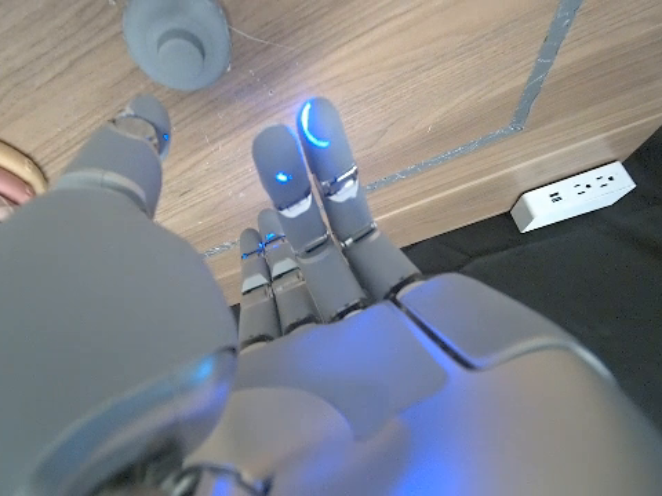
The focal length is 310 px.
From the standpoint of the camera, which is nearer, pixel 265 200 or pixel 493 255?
pixel 265 200

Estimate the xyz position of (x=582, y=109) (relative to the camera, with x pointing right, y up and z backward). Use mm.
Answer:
(273, 140, -380)

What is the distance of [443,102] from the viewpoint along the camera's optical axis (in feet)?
1.005

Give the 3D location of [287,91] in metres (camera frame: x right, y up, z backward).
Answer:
(-0.035, 0.113, -0.242)

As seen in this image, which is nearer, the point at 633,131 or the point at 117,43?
the point at 117,43

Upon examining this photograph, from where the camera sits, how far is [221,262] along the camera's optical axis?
0.476 metres

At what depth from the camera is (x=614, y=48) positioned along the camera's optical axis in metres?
0.310

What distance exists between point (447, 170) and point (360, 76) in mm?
209

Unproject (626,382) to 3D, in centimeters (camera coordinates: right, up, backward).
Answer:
(41.0, -17.5, -48.5)

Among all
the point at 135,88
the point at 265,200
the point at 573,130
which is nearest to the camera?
the point at 135,88

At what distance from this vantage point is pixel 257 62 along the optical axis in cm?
21.4

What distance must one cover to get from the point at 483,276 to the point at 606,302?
164mm

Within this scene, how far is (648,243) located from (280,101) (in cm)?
60.3

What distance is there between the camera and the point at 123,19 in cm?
15.8

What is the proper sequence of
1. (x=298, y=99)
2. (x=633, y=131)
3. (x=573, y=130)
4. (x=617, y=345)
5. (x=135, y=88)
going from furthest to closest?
(x=617, y=345) → (x=633, y=131) → (x=573, y=130) → (x=298, y=99) → (x=135, y=88)

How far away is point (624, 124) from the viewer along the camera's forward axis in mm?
437

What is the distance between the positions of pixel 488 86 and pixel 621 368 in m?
0.441

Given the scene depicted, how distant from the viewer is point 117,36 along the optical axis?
172 mm

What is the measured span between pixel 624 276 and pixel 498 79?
41.9 cm

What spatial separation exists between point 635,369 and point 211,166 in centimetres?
62.1

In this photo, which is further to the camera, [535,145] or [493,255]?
[493,255]

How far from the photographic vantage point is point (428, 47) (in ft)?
0.813

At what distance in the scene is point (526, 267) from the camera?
0.577m
